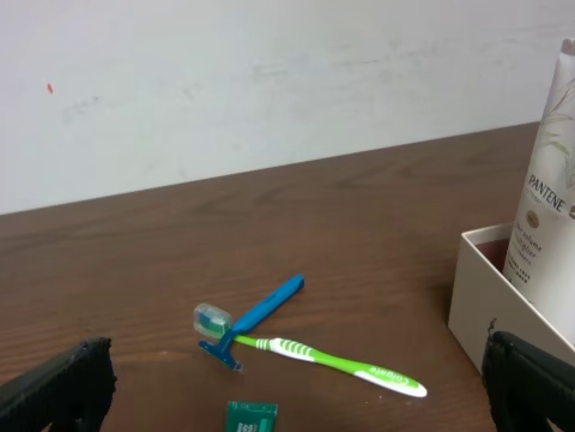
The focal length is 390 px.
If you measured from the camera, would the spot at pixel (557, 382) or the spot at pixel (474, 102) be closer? The spot at pixel (557, 382) sits closer.
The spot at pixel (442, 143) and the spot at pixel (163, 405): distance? Just about 55.1 centimeters.
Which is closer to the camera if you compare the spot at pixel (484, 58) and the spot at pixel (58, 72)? the spot at pixel (58, 72)
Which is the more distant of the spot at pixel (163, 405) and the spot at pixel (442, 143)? The spot at pixel (442, 143) is further.
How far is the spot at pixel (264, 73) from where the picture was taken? It's 55.1 centimeters away.
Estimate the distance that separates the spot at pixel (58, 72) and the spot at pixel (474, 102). 61.6 centimeters
